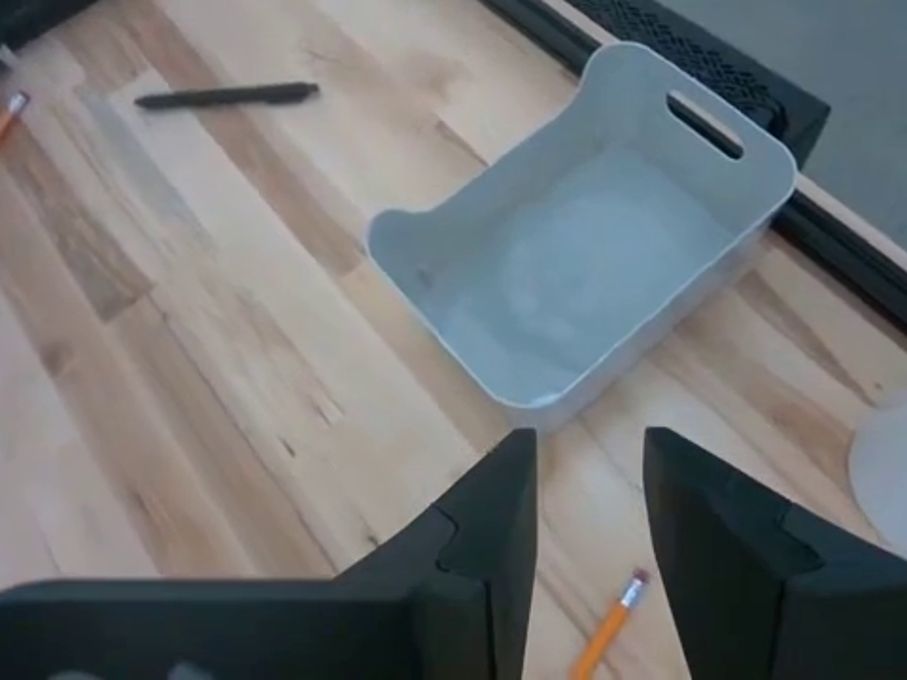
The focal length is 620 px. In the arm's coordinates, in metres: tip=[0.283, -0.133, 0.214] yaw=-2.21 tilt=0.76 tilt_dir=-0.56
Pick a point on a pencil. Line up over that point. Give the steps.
Pencil: at (618, 612)
Spot straight below the gripper: (582, 548)
Gap right in the image ≈ 0.016 m
Gap up in the image ≈ -0.032 m
Image right, in the arm's axes = (cos(yaw), sin(yaw)) = (cos(-2.21), sin(-2.21)) = (-0.597, -0.803)
Image up, in the arm's axes = (-sin(yaw), cos(yaw)) = (0.803, -0.597)
Move = gap right · image right + gap up · image up = 0.016 · (-0.597, -0.803) + (-0.032) · (0.803, -0.597) = (-0.035, 0.006) m
New position = tip + move = (0.283, -0.133) + (-0.035, 0.006) = (0.248, -0.127) m
Length of the move = √((-0.035)² + 0.006²) = 0.036 m
Lined up before moving (within 0.02 m)? 0.036 ≥ 0.02, so no
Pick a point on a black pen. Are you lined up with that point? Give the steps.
Black pen: at (288, 93)
Spot straight below the gripper: (582, 548)
Gap right in the image ≈ -0.209 m
Gap up in the image ≈ 0.325 m
Image right, in the arm's axes = (cos(yaw), sin(yaw)) = (cos(-2.21), sin(-2.21)) = (-0.597, -0.803)
Image up, in the arm's axes = (-sin(yaw), cos(yaw)) = (0.803, -0.597)
Move = gap right · image right + gap up · image up = -0.209 · (-0.597, -0.803) + 0.325 · (0.803, -0.597) = (0.386, -0.026) m
New position = tip + move = (0.283, -0.133) + (0.386, -0.026) = (0.669, -0.159) m
Length of the move = √(0.386² + (-0.026)²) = 0.387 m
Lined up (within 0.02 m)? 0.387 ≥ 0.02, so no
